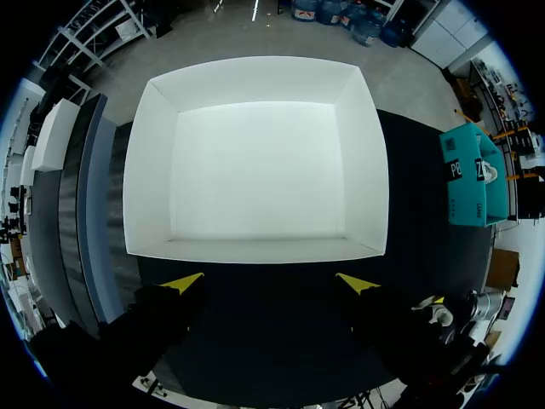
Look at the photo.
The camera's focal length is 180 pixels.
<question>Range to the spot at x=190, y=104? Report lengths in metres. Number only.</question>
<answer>0.322</answer>
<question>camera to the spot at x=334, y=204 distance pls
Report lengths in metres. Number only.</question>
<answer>0.347</answer>
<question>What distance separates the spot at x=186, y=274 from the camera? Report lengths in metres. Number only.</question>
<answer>0.345</answer>
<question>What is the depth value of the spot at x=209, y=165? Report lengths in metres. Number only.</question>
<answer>0.346</answer>
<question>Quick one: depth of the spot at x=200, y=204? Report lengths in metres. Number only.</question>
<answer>0.346</answer>
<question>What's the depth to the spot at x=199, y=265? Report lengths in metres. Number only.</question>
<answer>0.346</answer>
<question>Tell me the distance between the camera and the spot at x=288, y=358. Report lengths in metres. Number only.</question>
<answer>0.345</answer>
